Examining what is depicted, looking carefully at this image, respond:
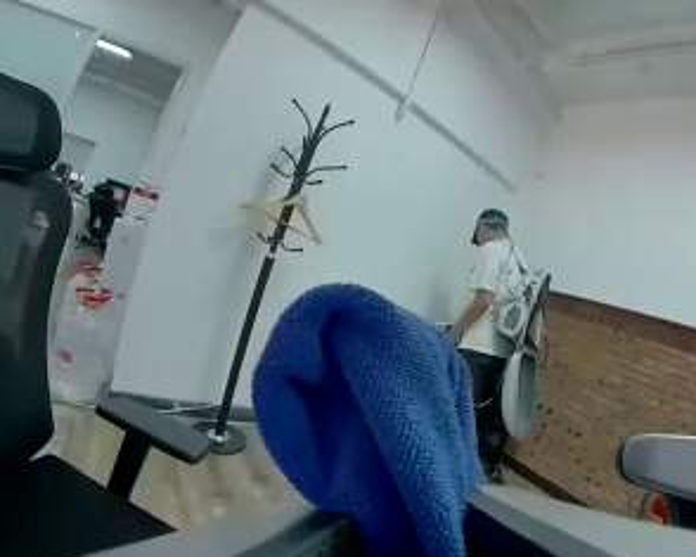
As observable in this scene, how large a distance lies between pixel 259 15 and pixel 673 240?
2.83 metres

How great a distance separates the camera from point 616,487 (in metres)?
1.64

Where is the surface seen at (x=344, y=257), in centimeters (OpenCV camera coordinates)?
(-2.3, -12.6, 212.0)

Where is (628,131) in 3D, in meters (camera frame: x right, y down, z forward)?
(2.145, -1.238, 2.227)

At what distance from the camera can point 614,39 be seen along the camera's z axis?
197.4 centimetres

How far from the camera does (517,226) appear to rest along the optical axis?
2.79 meters

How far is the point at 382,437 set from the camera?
0.258ft

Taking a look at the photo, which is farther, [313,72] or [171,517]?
[313,72]

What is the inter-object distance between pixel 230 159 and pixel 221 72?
436mm

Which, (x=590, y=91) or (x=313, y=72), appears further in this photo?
(x=590, y=91)

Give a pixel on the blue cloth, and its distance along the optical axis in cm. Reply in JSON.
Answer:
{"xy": [372, 453], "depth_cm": 8.1}

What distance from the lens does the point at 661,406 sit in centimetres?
160.0

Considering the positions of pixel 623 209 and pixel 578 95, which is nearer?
pixel 623 209

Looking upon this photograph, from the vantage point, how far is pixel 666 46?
1.69 m

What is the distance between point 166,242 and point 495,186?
2.27 meters

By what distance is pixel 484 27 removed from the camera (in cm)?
224.4

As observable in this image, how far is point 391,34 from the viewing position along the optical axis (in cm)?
195.2

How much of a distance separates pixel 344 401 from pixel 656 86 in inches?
134.68
